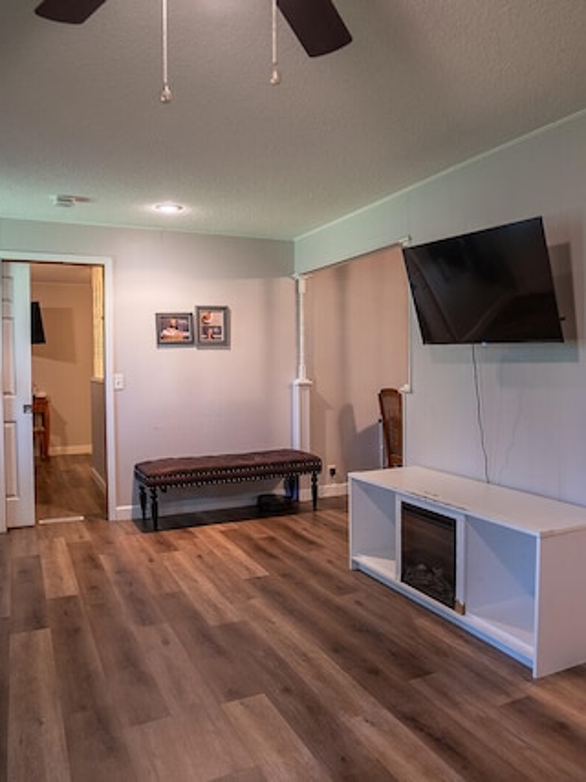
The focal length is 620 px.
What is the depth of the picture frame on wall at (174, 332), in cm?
531.6
